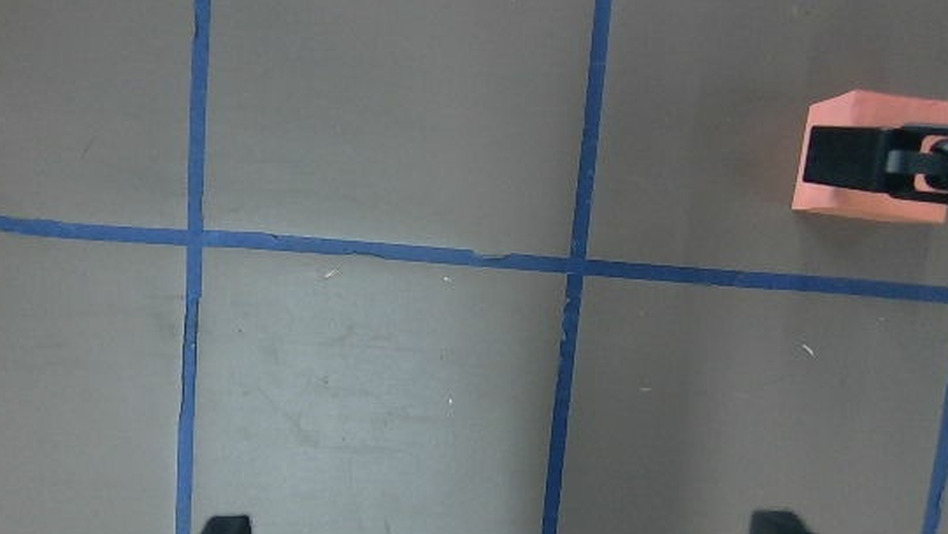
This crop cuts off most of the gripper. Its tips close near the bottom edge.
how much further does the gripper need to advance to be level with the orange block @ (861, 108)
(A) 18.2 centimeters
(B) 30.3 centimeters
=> B
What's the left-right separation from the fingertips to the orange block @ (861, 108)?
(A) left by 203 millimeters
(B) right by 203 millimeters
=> B
